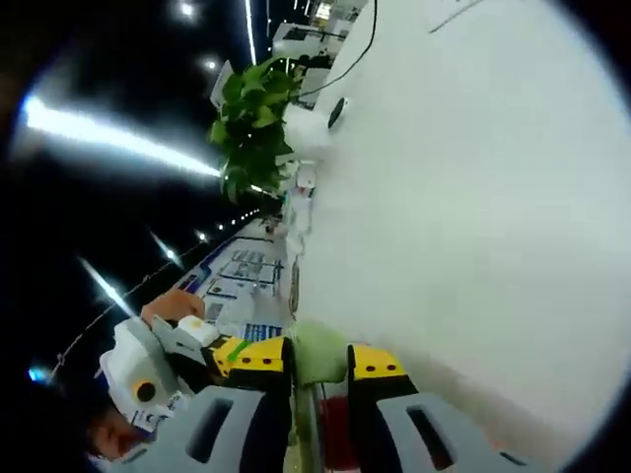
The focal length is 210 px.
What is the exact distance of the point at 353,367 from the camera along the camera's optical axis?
0.255 ft

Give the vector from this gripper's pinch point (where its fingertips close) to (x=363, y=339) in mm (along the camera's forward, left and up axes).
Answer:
(56, -23, -37)

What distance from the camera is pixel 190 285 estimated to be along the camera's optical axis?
9.685 feet

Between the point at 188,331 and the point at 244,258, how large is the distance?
477.5cm

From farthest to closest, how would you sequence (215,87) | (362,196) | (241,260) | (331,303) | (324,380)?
(241,260), (215,87), (331,303), (362,196), (324,380)

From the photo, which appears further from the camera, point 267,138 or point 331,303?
point 267,138

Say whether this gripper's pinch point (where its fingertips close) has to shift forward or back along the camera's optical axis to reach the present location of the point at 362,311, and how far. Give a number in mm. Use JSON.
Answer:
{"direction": "forward", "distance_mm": 70}

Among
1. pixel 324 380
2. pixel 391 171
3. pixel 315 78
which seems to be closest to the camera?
pixel 324 380

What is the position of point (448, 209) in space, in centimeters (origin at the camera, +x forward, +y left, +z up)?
(10.6, -7.0, 1.9)

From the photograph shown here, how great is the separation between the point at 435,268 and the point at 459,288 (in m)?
0.023

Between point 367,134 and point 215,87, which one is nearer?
point 367,134

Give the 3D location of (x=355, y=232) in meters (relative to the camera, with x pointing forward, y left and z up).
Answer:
(0.250, -0.033, 0.013)

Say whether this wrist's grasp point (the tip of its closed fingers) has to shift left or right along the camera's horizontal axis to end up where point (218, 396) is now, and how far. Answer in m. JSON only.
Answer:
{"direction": "left", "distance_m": 0.047}

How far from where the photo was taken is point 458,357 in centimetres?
7.7

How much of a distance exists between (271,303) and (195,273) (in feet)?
5.691

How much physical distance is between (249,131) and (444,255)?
17.24 inches

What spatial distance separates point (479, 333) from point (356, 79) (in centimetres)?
48.2

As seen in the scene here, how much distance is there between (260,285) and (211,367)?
3.657m

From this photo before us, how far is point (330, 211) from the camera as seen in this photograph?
1.271 feet

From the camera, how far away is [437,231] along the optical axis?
113 millimetres

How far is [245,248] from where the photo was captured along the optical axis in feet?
16.359

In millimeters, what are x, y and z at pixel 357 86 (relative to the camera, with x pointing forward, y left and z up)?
(329, -59, 314)

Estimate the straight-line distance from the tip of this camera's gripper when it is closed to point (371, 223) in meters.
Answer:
0.116

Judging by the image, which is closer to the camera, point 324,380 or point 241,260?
point 324,380

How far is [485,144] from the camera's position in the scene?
0.077 m

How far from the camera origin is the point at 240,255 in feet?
15.075

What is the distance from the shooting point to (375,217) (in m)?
0.202
